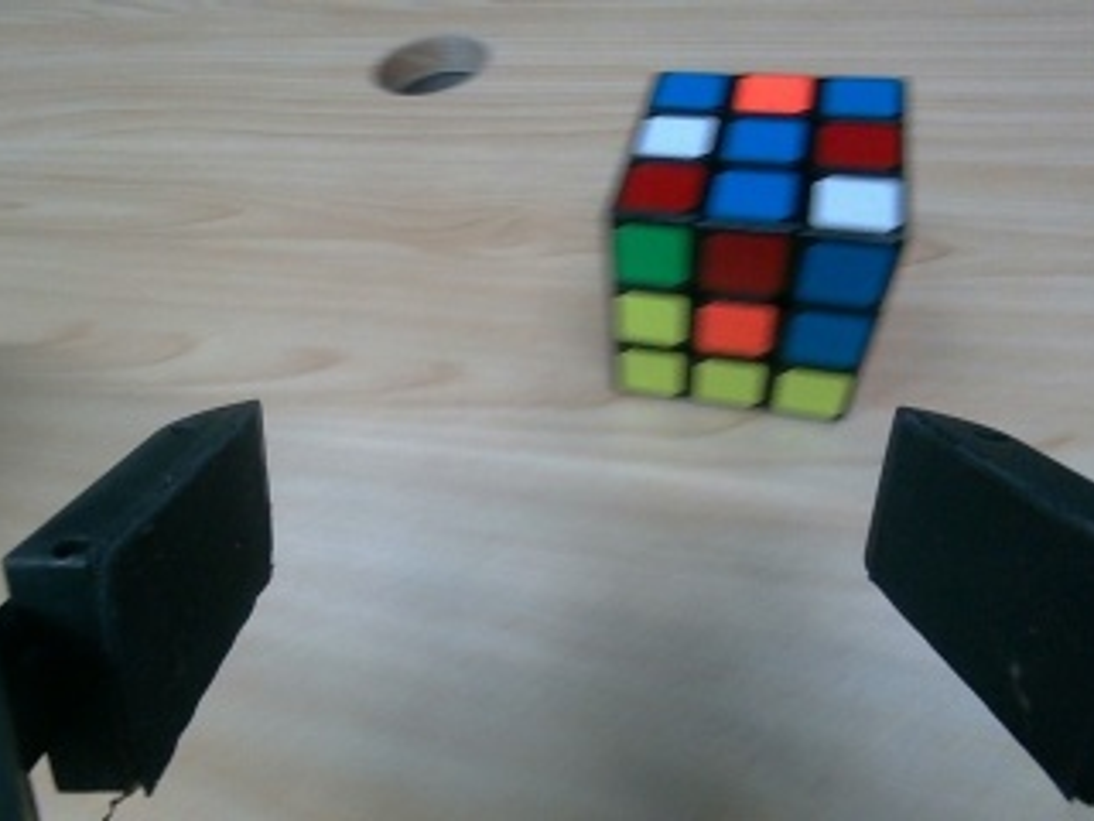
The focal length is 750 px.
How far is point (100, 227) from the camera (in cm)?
27.6
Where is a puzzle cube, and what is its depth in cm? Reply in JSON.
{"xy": [760, 206], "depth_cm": 14.3}
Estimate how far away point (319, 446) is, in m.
0.196
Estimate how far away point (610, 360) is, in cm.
19.8
